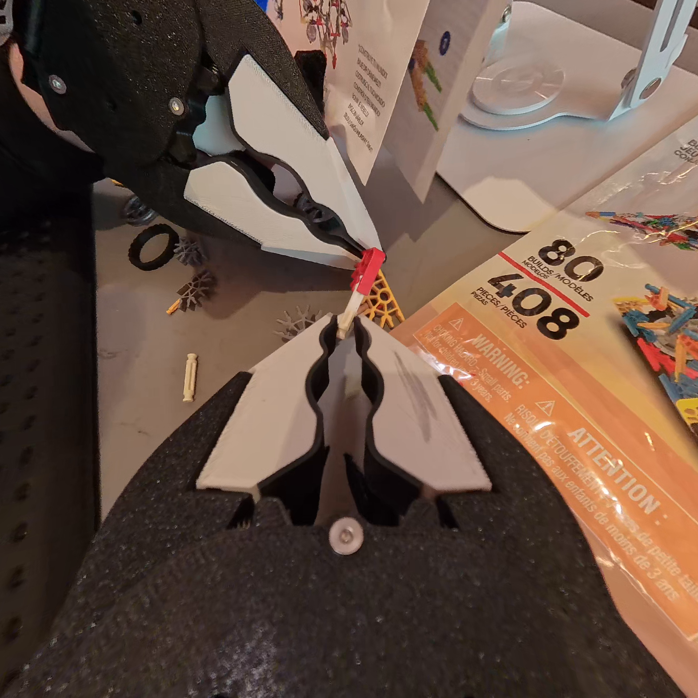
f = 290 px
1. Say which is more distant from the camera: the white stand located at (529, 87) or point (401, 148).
the white stand located at (529, 87)
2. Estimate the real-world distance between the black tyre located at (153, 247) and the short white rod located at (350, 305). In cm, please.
21.7cm
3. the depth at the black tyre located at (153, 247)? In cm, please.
25.9cm
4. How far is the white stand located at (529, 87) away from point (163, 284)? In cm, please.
31.8cm
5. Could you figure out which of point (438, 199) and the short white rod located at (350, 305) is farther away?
point (438, 199)
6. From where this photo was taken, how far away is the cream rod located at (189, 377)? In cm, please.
19.5cm
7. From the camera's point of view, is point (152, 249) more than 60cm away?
nope
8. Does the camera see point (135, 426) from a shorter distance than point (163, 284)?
yep
